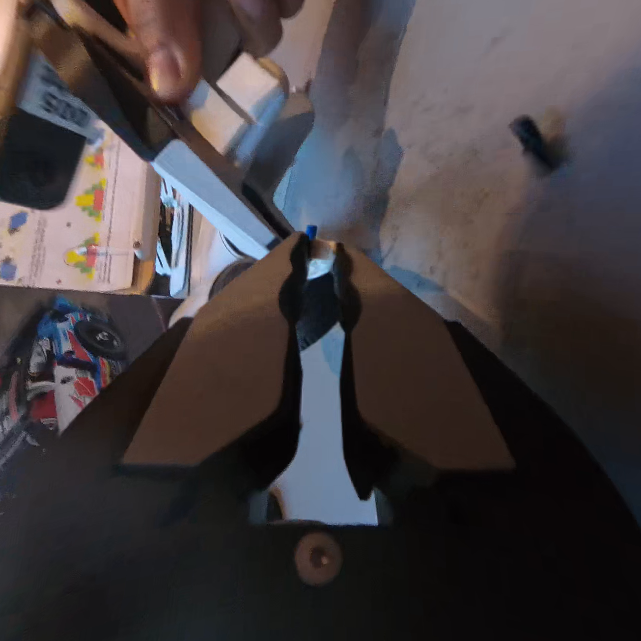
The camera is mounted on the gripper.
est. distance the instruction sheet at 20,234 to the spot at 321,459:
587 millimeters.
nearest to cam (the spot at 87,244|the white lego assembly at 321,260):
The white lego assembly at 321,260.
depth order the instruction sheet at 20,234 vs the spot at 528,414 - farther:
The instruction sheet at 20,234.
distance camera to the spot at 510,542:
58 millimeters.
straight-line distance the spot at 528,414 to the white lego assembly at 321,260:
81 millimeters.
